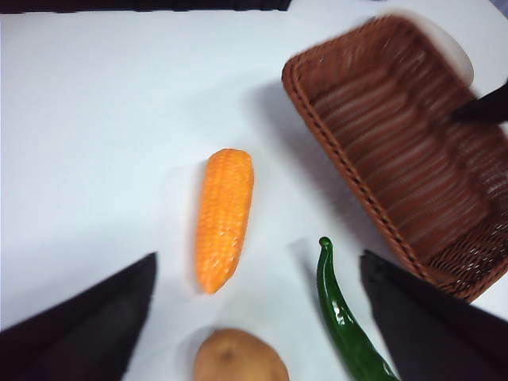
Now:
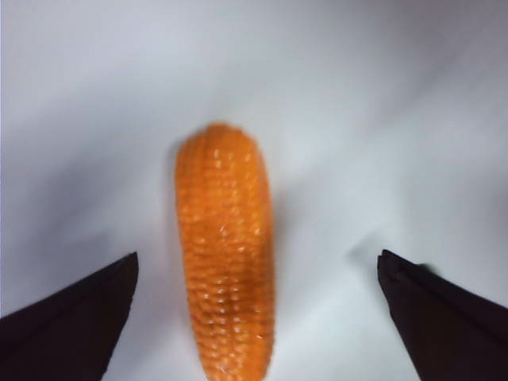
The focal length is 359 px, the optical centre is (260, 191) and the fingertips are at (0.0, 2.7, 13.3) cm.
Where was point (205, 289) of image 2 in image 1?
[211, 216]
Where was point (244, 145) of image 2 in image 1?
[246, 157]
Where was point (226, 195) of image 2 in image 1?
[234, 175]
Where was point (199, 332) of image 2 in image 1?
[201, 239]
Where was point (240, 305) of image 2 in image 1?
[229, 228]
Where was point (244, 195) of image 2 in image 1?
[243, 178]
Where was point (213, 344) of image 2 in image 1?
[209, 243]
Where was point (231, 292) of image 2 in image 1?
[225, 219]
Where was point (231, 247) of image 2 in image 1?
[230, 198]
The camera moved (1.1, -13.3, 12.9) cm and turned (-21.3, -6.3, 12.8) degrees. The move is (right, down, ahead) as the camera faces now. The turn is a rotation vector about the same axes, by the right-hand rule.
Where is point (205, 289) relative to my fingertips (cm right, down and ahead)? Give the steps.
Same point in image 1: (211, 216)
Lens distortion: small
Corrected for the turn = (211, 216) rotated by (21.3, 6.3, -12.8) degrees = (241, 87)
Shift in y = 87 - 289 = -202 px
Pixels from centre = 87 - 191 = -104 px
Depth = (focal length × move down - pixels from centre × move ahead) / shift = (359 × (-13.3) - (-104) × 12.9) / (-202) = (-4774.7 - (-1341.6)) / (-202) = -3433.1 / (-202) = 17.0 cm
Right of the camera = (x - centre x) × depth / focal length = (205 - 260) × 17.0 / 359 = -2.6 cm
Down from the camera = (y - centre y) × depth / focal length = (289 - 191) × 17.0 / 359 = 4.6 cm
From the fingertips = (right, down, depth) - fingertips = (-2.6, 4.6, 17.0) - (0.0, 2.7, 13.3) = (-2.6, 1.9, 3.7) cm
Between the fingers? no
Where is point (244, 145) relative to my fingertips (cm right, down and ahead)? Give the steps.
Same point in image 1: (246, 157)
Lens distortion: small
Corrected for the turn = (246, 157) rotated by (21.3, 6.3, -12.8) degrees = (262, 11)
Shift in y = 11 - 145 = -134 px
Pixels from centre = 11 - 191 = -180 px
Depth = (focal length × move down - pixels from centre × move ahead) / shift = (359 × (-13.3) - (-180) × 12.9) / (-134) = (-4774.7 - (-2322)) / (-134) = -2452.7 / (-134) = 18.3 cm
Right of the camera = (x - centre x) × depth / focal length = (244 - 260) × 18.3 / 359 = -0.8 cm
Down from the camera = (y - centre y) × depth / focal length = (145 - 191) × 18.3 / 359 = -2.3 cm
From the fingertips = (right, down, depth) - fingertips = (-0.8, -2.3, 18.3) - (0.0, 2.7, 13.3) = (-0.8, -5.0, 5.0) cm
Between the fingers? no
